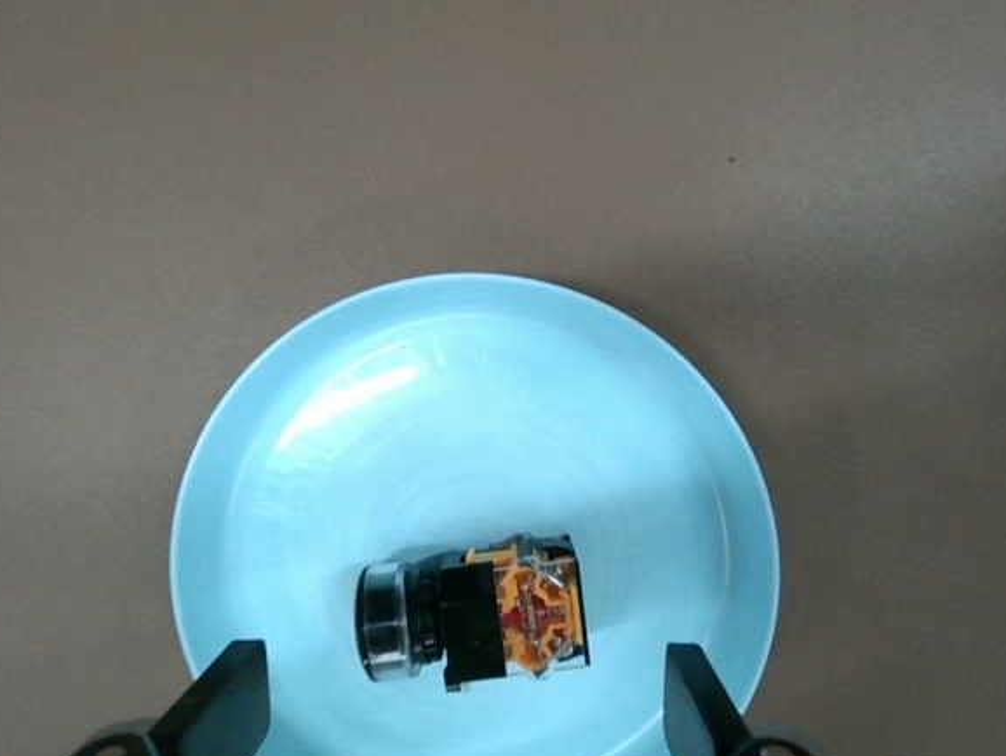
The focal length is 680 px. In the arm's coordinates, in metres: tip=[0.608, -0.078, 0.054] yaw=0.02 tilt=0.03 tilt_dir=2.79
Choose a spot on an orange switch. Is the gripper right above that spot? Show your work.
Orange switch: at (477, 619)
Spot straight below the gripper: (476, 633)
Error right in the picture ≈ 0.001 m
Error up in the picture ≈ 0.004 m
Picture right, in the arm's axes = (cos(yaw), sin(yaw)) = (cos(0.02), sin(0.02)) = (1.000, 0.020)
Picture up, in the arm's axes = (-sin(yaw), cos(yaw)) = (-0.020, 1.000)
Move = error right · picture right + error up · picture up = 0.001 · (1.000, 0.020) + 0.004 · (-0.020, 1.000) = (0.001, 0.004) m
New position = tip + move = (0.608, -0.078) + (0.001, 0.004) = (0.609, -0.074) m
Length of the move = √(0.001² + 0.004²) = 0.004 m
Lined up (within 0.02 m)? 0.004 < 0.02, so yes
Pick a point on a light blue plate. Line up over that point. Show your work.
Light blue plate: at (469, 403)
Spot straight below the gripper: (476, 633)
Error right in the picture ≈ -0.002 m
Error up in the picture ≈ 0.065 m
Picture right, in the arm's axes = (cos(yaw), sin(yaw)) = (cos(0.02), sin(0.02)) = (1.000, 0.020)
Picture up, in the arm's axes = (-sin(yaw), cos(yaw)) = (-0.020, 1.000)
Move = error right · picture right + error up · picture up = -0.002 · (1.000, 0.020) + 0.065 · (-0.020, 1.000) = (-0.003, 0.065) m
New position = tip + move = (0.608, -0.078) + (-0.003, 0.065) = (0.605, -0.013) m
Length of the move = √((-0.003)² + 0.065²) = 0.065 m
Lined up to begin with (within 0.02 m)? 0.065 ≥ 0.02, so no
